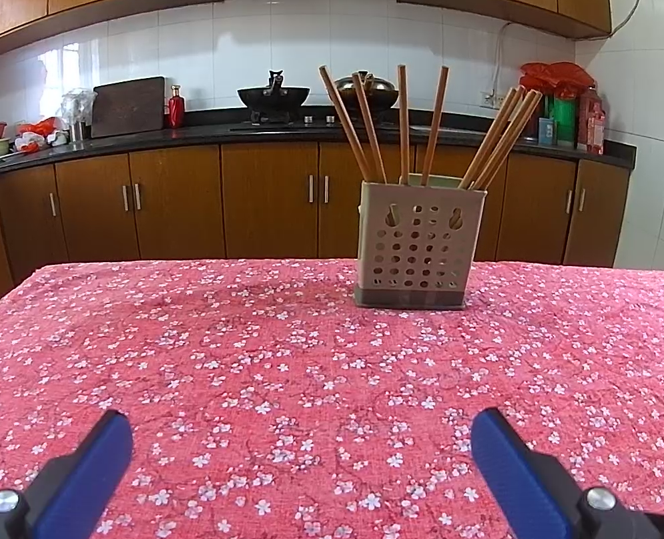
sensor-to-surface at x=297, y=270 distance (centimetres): 55.0
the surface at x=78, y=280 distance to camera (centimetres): 50.0
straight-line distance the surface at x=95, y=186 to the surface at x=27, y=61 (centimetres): 124.1
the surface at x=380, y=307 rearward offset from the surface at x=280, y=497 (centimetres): 24.4
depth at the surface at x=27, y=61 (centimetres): 170.5
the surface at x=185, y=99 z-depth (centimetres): 191.8
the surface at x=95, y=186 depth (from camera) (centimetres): 148.9
